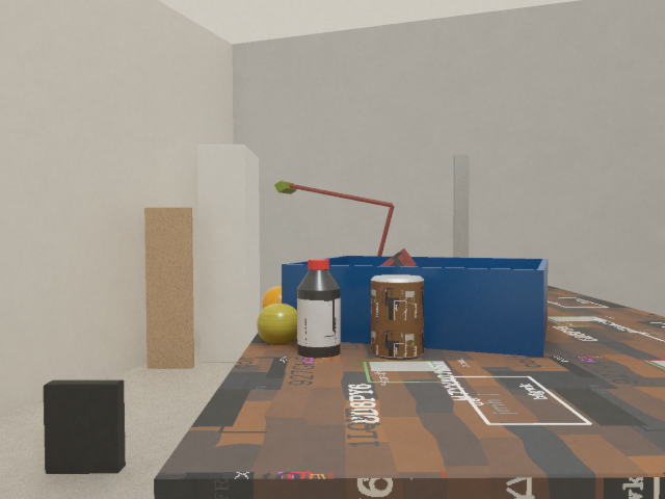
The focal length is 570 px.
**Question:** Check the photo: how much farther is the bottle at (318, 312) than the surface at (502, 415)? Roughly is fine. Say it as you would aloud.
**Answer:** Twenty-four centimetres

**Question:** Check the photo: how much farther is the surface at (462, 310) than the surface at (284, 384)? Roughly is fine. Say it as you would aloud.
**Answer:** Seventeen centimetres

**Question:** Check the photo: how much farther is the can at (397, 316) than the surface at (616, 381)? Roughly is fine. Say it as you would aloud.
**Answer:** Ten centimetres

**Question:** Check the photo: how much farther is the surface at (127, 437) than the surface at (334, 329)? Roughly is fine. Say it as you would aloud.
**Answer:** One hundred seventy-four centimetres

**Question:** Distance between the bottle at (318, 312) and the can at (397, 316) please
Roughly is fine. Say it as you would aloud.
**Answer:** Eleven centimetres

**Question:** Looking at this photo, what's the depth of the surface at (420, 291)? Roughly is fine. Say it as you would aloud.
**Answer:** Seventy-eight centimetres

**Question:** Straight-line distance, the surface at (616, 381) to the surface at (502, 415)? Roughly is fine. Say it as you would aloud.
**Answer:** Twenty-one centimetres

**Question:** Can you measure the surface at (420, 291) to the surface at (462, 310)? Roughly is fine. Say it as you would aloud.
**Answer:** Nine centimetres

